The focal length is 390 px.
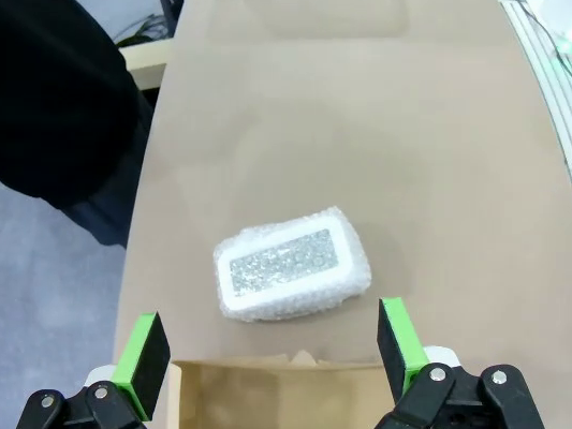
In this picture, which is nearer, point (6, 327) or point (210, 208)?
point (210, 208)

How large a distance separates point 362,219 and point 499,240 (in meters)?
0.173

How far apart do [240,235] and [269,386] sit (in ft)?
0.546

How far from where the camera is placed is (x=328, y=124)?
50.7 centimetres

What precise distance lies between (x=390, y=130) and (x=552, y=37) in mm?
607

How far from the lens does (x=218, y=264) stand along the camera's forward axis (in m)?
0.398

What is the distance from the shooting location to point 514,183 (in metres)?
0.446

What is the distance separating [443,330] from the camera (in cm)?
39.4

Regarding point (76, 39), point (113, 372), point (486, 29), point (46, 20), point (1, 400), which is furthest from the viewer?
point (1, 400)

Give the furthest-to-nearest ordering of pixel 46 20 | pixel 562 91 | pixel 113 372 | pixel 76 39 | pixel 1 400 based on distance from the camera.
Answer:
1. pixel 1 400
2. pixel 562 91
3. pixel 76 39
4. pixel 46 20
5. pixel 113 372

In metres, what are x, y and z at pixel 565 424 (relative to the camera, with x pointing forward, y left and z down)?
(0.326, -0.332, 0.248)

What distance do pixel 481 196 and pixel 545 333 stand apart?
18.7 cm

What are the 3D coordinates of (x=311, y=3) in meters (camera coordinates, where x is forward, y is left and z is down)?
(0.605, -0.048, -0.363)

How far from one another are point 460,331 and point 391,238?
135 mm

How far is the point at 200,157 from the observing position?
512 millimetres

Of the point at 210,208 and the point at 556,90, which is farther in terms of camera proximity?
the point at 556,90

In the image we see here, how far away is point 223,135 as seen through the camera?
52.0 centimetres

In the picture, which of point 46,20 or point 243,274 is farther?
point 46,20

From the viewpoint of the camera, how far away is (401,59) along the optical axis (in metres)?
0.538

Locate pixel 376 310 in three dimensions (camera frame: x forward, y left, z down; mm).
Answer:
(412, -99, 105)

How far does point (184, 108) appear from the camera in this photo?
54.8cm

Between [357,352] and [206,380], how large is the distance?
0.168 m

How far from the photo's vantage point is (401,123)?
496 millimetres
